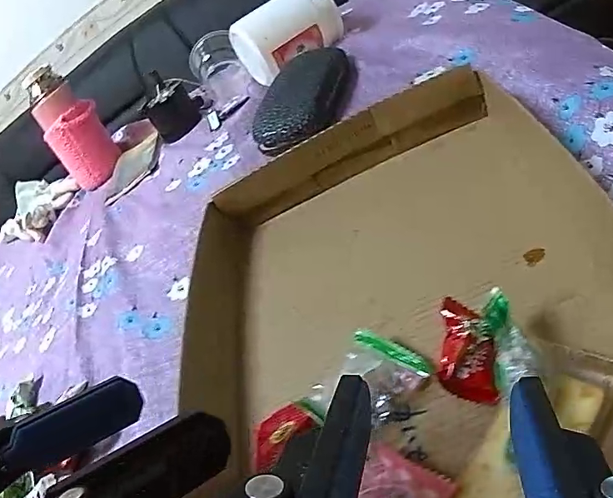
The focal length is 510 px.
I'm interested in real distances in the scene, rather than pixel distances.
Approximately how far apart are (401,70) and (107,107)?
54.62 inches

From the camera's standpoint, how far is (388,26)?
51.6 centimetres

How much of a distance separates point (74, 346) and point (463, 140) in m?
0.35

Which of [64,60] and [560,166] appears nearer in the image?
[560,166]

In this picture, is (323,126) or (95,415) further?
(323,126)

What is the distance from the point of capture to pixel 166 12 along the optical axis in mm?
1470

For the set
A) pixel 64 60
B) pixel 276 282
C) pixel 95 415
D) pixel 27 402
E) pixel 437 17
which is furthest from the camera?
pixel 64 60

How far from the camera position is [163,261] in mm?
416

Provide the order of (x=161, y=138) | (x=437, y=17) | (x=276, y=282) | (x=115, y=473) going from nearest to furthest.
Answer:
(x=115, y=473) → (x=276, y=282) → (x=437, y=17) → (x=161, y=138)

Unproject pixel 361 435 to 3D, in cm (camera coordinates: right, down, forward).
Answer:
(1.1, 4.0, 10.5)

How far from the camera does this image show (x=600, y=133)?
244mm

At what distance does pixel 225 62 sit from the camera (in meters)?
0.59

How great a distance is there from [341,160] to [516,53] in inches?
6.17

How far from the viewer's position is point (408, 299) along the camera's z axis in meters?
0.25

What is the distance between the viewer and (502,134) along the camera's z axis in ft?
0.98

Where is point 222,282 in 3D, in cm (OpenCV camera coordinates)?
(-5.4, 2.1, 32.4)

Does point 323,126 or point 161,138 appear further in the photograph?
point 161,138

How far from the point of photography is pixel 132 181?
1.957 feet

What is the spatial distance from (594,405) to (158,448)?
152 mm

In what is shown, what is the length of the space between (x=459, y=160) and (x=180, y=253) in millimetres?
232

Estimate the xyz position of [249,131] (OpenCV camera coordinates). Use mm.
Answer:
(-61, -119, 514)

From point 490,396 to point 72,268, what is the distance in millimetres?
481

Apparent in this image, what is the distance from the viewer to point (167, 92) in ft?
1.99
